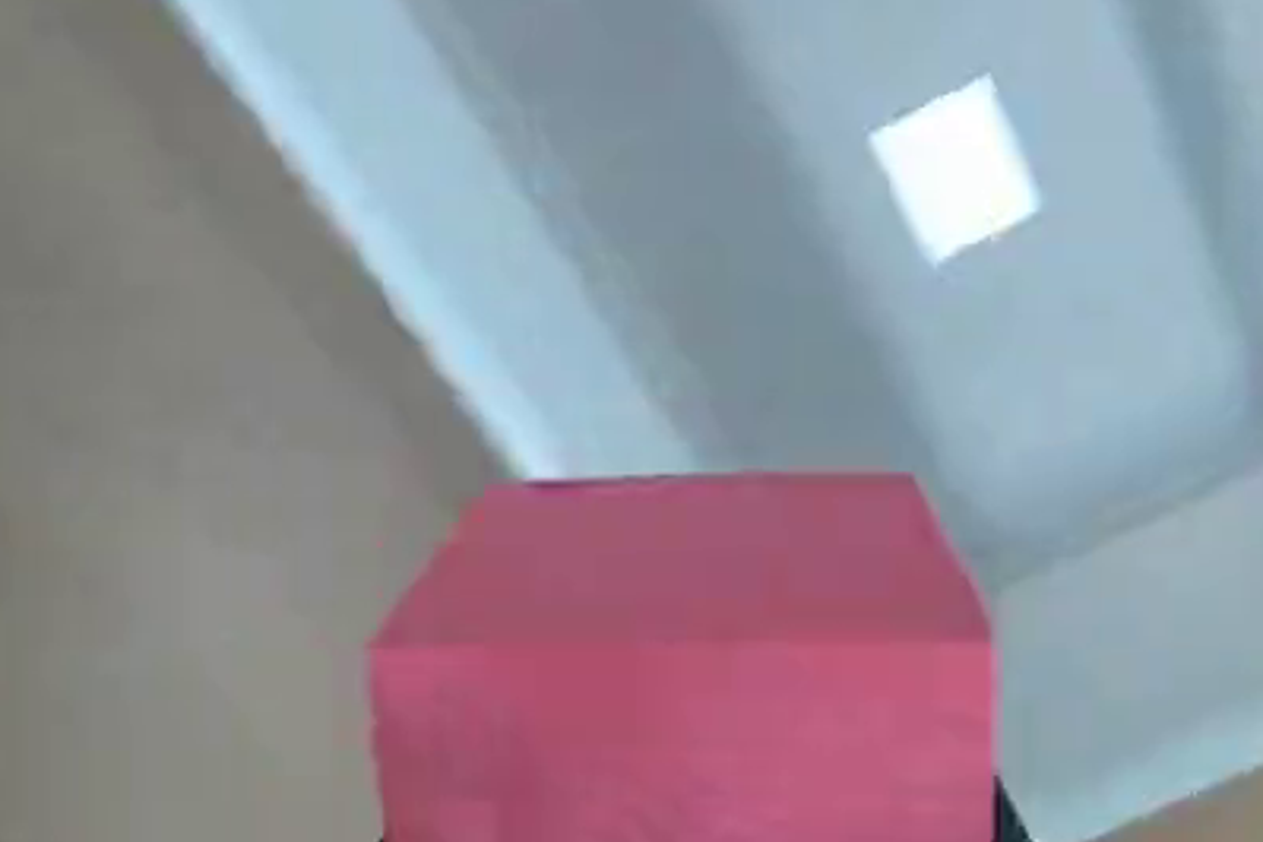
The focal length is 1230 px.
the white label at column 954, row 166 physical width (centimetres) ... 4
